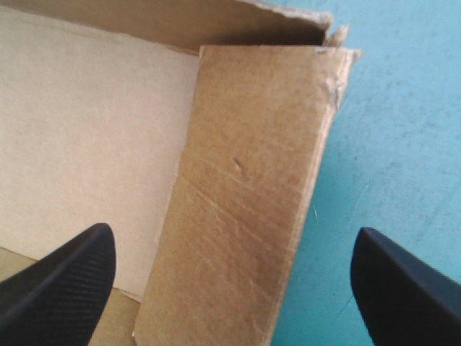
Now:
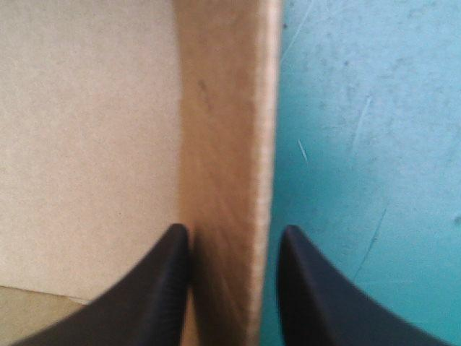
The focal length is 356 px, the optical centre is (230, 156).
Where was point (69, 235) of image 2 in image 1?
[130, 241]
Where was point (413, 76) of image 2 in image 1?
[400, 176]
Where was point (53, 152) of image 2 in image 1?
[134, 177]
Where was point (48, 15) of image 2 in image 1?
[155, 85]
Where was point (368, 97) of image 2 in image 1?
[367, 184]
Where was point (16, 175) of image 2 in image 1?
[103, 189]
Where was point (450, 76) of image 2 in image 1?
[426, 181]
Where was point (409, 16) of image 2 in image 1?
[403, 136]
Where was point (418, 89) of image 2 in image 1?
[402, 186]
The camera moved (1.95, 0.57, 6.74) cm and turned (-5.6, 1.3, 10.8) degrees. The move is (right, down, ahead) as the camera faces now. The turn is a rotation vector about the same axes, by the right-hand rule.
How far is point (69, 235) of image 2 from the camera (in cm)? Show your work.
Match in image 1: (130, 241)
Lens distortion: small
Without the rotation = (130, 241) rotated by (5.6, -1.3, -10.8) degrees = (138, 223)
Disparity in x = 138 − 69 = 69 px
Pixels from centre = 138 − 230 = -92 px
Depth = (focal length × move right − pixels from centre × move ahead) ÷ disparity = (356 × 1.95 − (-92) × 6.74) ÷ 69 = (694.2 − (-620.08)) ÷ 69 = 1314.28 ÷ 69 = 19.0 cm
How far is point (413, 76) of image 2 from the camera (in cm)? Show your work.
Match in image 1: (400, 176)
Lens distortion: small
Without the rotation = (400, 176) rotated by (5.6, -1.3, -10.8) degrees = (388, 110)
Disparity in y = 110 − 76 = 34 px
Pixels from centre = 110 − 156 = -46 px
Depth = (focal length × move down − pixels from centre × move ahead) ÷ disparity = (356 × 0.57 − (-46) × 6.74) ÷ 34 = (202.92 − (-310.04)) ÷ 34 = 512.96 ÷ 34 = 15.1 cm
